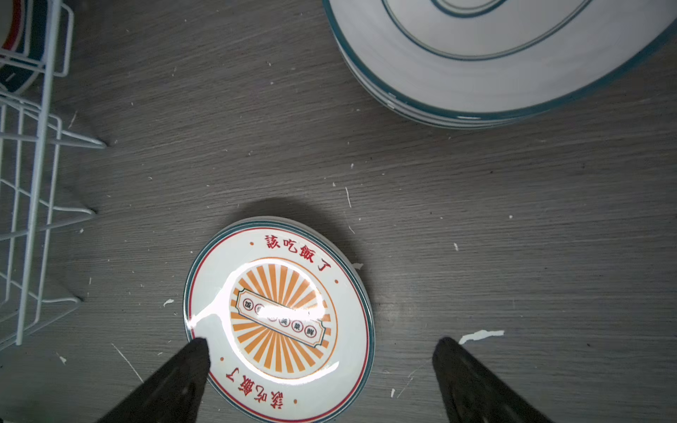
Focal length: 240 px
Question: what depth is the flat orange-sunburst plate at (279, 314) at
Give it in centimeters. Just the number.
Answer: 20.8

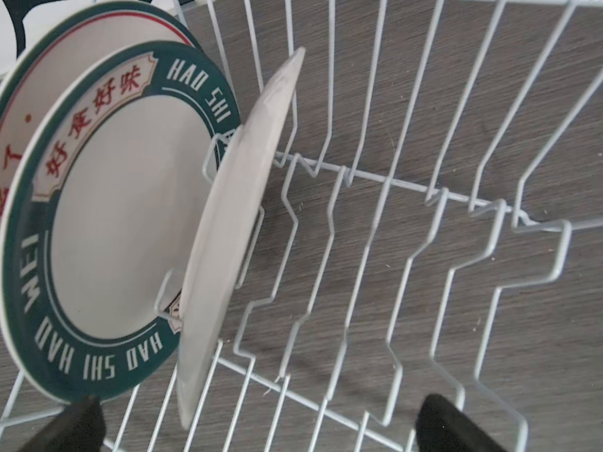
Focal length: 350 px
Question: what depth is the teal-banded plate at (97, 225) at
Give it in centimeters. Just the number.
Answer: 15.2

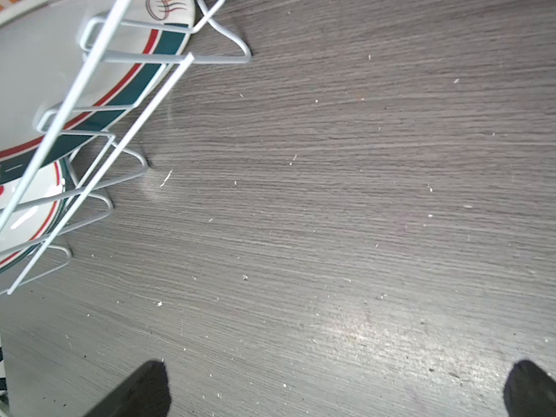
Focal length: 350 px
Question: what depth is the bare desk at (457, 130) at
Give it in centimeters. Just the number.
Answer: 17.4

